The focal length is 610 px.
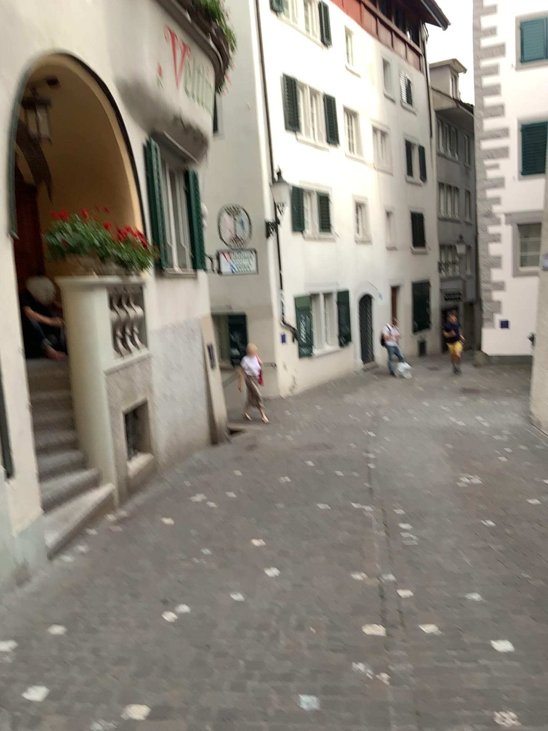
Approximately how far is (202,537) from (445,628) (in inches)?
89.2

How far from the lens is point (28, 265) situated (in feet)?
16.2

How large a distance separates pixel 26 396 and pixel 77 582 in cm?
135

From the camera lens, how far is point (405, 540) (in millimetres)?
4738

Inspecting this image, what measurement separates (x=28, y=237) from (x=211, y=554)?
2853 millimetres

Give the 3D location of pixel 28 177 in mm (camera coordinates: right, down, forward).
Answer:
(-1927, -1455, 4773)

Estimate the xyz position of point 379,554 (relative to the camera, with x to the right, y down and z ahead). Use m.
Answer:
(0.77, 1.40, 4.49)

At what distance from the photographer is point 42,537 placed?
455 centimetres

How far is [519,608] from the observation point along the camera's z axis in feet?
11.5

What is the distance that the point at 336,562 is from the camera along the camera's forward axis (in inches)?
172

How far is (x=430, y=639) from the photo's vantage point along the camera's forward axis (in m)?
3.20

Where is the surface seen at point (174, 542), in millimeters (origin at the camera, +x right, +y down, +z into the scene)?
(-805, 1428, 4867)

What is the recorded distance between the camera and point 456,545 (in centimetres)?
454

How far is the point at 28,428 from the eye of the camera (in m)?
4.34

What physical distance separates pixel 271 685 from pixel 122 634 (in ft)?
3.16

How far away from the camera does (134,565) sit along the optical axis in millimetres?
4391

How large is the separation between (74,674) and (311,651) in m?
1.17
